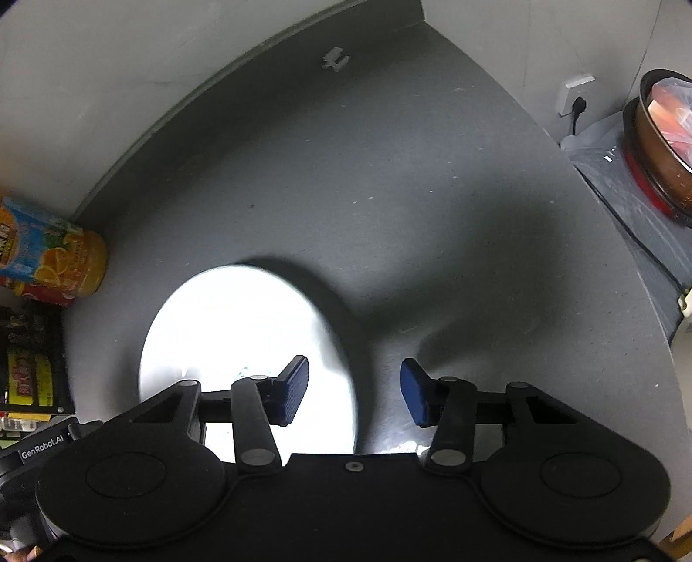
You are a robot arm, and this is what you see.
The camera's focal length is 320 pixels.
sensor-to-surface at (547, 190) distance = 6.5 in.
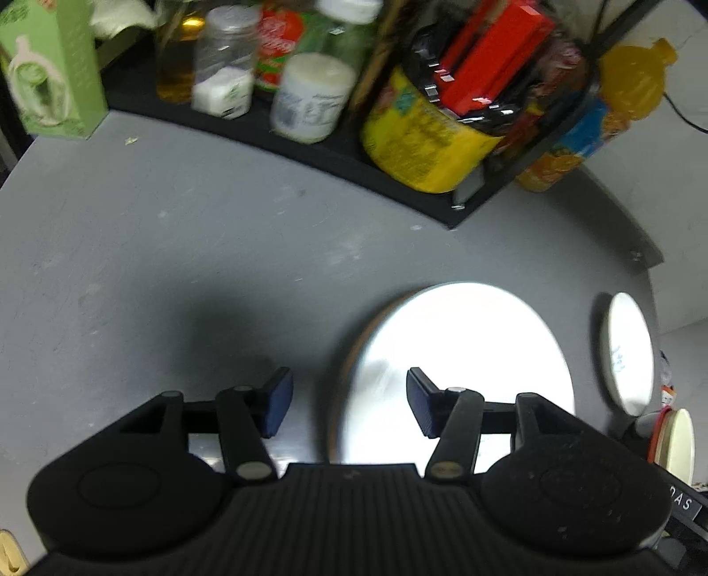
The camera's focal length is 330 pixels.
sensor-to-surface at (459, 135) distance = 7.6 in.
